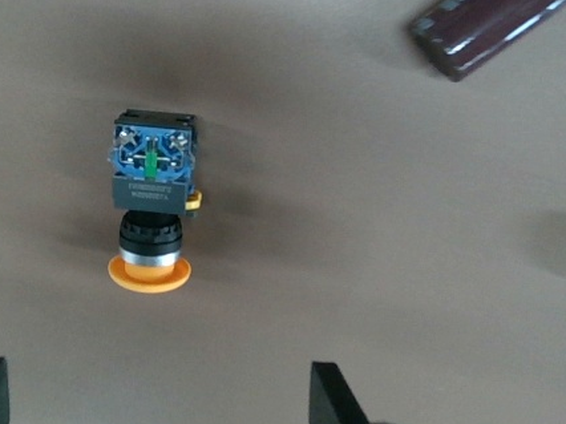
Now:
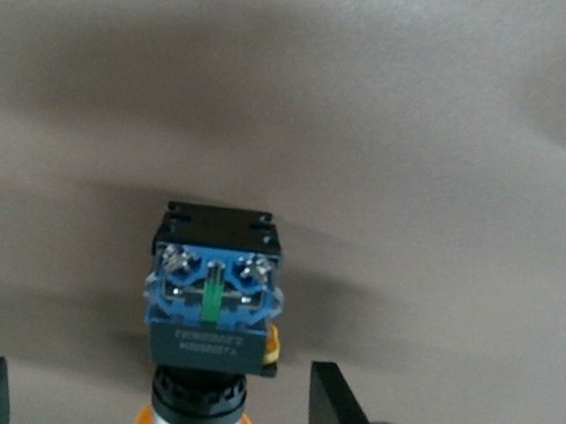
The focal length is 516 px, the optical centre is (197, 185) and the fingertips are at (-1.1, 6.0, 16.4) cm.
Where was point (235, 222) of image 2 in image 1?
[167, 116]
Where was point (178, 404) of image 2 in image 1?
[134, 237]
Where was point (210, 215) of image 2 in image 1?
[151, 114]
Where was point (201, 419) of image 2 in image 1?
[149, 246]
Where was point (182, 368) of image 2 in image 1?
[135, 211]
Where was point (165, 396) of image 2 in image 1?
[126, 234]
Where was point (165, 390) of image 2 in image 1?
[126, 229]
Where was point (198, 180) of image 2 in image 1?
[144, 93]
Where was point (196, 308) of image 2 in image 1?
[141, 168]
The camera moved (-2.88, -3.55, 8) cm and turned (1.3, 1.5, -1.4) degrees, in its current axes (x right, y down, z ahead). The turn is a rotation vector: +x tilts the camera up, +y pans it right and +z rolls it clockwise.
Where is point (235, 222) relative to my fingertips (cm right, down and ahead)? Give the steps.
Match in image 1: (167, 116)
Lens distortion: small
With the camera's turn undone = (167, 116) rotated by (-1.3, -1.5, 1.4) degrees = (155, 127)
Shift in y = 127 - 222 = -95 px
Pixels from centre = 127 - 185 = -58 px
Depth = (focal length * move down - pixels from centre * move ahead) / shift = (516 * (-3.55) - (-58) * 8) / (-95) = (-1831.8 - (-464)) / (-95) = -1367.8 / (-95) = 14.4 cm
Right of the camera = (x - centre x) * depth / focal length = (235 - 197) * 14.4 / 516 = 1.1 cm
Down from the camera = (y - centre y) * depth / focal length = (222 - 185) * 14.4 / 516 = 1.0 cm
Offset = (right, down, depth) - fingertips = (1.1, 1.0, 14.4) - (-1.1, 6.0, 16.4) = (2.2, -5.0, -2.0) cm
Between the fingers? no
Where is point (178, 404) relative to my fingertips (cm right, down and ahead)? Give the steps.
Match in image 1: (134, 237)
Lens distortion: small
With the camera's turn undone = (134, 237) rotated by (-1.3, -1.5, 1.4) degrees = (119, 247)
Shift in y = 247 - 404 = -157 px
Pixels from centre = 247 - 185 = 62 px
Depth = (focal length * move down - pixels from centre * move ahead) / shift = (516 * (-3.55) - 62 * 8) / (-157) = (-1831.8 - 496) / (-157) = -2327.8 / (-157) = 14.8 cm
Right of the camera = (x - centre x) * depth / focal length = (178 - 197) * 14.8 / 516 = -0.5 cm
Down from the camera = (y - centre y) * depth / focal length = (404 - 185) * 14.8 / 516 = 6.3 cm
Offset = (right, down, depth) - fingertips = (-0.5, 6.3, 14.8) - (-1.1, 6.0, 16.4) = (0.6, 0.3, -1.6) cm
Between the fingers? yes
